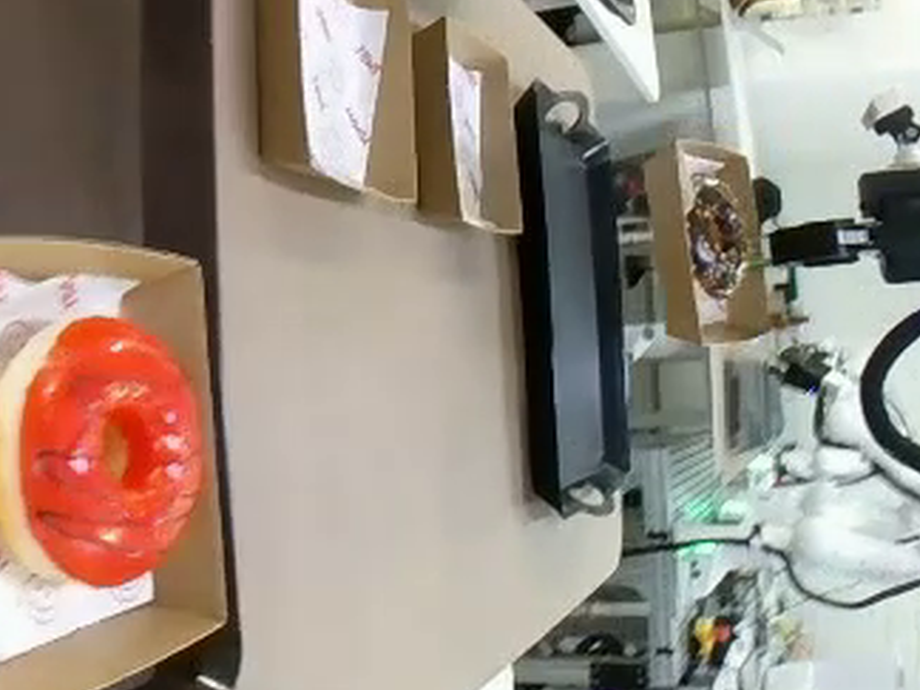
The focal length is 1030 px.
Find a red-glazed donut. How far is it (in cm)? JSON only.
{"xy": [95, 469], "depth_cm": 32.3}
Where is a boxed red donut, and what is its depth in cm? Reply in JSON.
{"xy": [32, 620], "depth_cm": 33.3}
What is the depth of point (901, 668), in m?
3.775
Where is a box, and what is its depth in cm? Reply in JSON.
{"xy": [95, 660], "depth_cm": 34.4}
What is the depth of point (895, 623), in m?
3.794
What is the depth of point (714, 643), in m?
2.661
